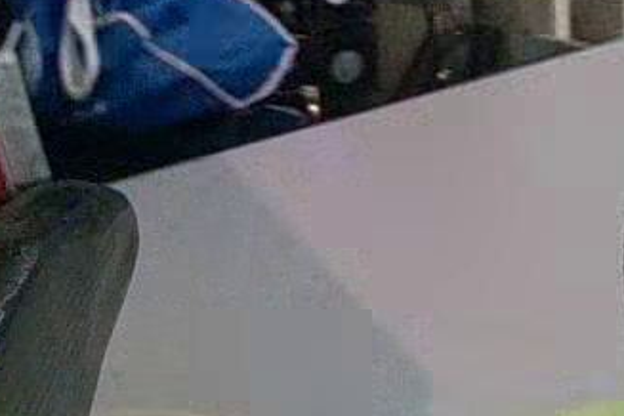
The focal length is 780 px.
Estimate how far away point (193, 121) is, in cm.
76.1
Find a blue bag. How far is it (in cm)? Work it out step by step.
Position in the image: (140, 41)
Edges: (12, 9), (262, 9)
Span in the image = 262 - 12 = 250 px
True span ~ 23.9 cm
Depth = focal length * true span / span in the image = 780 * 23.9 / 250 = 74.6 cm
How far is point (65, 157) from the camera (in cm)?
70.5
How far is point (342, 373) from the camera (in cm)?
36.5
